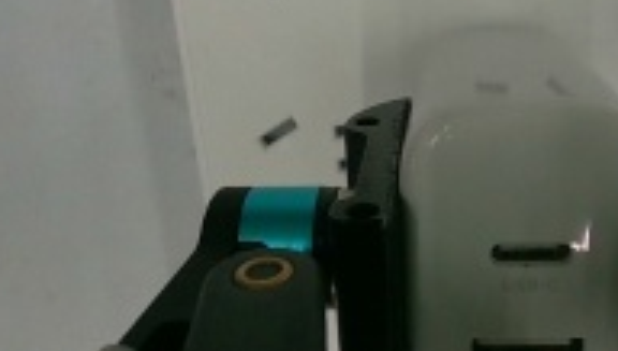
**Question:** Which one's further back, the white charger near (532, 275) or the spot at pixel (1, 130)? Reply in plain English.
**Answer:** From the camera's viewpoint, the farther of the white charger near (532, 275) and the spot at pixel (1, 130) is the spot at pixel (1, 130).

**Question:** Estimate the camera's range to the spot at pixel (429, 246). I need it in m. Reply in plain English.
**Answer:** The distance between the lens and the spot at pixel (429, 246) is 0.080 meters.

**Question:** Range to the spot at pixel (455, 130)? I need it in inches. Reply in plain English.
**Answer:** The distance between the lens and the spot at pixel (455, 130) is 3.0 inches.

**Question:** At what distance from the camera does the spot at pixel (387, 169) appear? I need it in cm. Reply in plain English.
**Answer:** Measured from the camera, the spot at pixel (387, 169) is 8.5 centimeters away.

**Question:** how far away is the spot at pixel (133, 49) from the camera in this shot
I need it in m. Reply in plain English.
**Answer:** The estimated depth of the spot at pixel (133, 49) from the camera is 0.162 meters.

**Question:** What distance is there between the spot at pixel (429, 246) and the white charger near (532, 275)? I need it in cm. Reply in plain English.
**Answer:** The 3D distance between the spot at pixel (429, 246) and the white charger near (532, 275) comes to 1.3 centimeters.

